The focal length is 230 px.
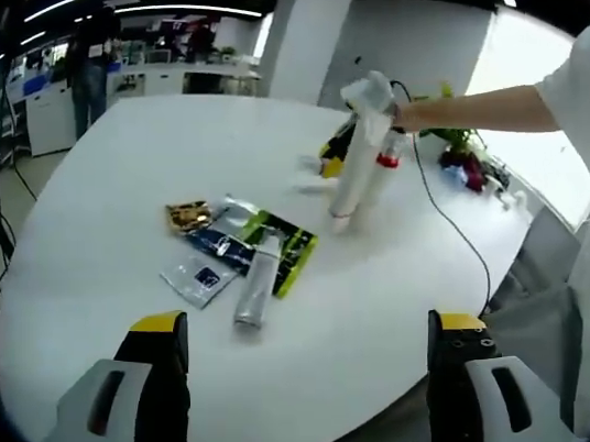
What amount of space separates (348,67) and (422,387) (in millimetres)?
3530

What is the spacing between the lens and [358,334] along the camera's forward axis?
226 millimetres

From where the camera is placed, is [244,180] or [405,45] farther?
[405,45]

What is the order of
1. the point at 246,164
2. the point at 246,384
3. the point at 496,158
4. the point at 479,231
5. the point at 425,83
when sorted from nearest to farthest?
the point at 246,384
the point at 246,164
the point at 479,231
the point at 496,158
the point at 425,83

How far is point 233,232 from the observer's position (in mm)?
297

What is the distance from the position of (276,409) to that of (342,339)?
0.334 feet

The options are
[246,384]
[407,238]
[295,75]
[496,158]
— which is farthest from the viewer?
[295,75]

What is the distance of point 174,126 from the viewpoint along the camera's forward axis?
537 millimetres

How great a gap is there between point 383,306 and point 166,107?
0.869m

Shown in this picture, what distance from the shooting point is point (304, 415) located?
5.87 inches

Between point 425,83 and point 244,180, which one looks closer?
point 244,180

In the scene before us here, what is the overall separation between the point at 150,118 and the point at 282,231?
590 millimetres

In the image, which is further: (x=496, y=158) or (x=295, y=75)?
(x=295, y=75)

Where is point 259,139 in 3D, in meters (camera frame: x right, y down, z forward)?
(-0.094, -0.214, 0.579)

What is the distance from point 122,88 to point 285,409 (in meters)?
5.171

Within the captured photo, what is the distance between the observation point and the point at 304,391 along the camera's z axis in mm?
167

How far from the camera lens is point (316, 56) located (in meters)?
2.281

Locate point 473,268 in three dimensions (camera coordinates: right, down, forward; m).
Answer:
(0.363, 0.101, 0.365)

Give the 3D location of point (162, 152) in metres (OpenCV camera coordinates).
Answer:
(-0.282, -0.143, 0.420)

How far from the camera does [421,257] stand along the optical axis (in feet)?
1.161

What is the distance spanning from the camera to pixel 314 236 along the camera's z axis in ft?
1.084

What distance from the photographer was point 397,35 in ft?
6.484

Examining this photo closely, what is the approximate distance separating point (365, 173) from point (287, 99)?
2.709 metres
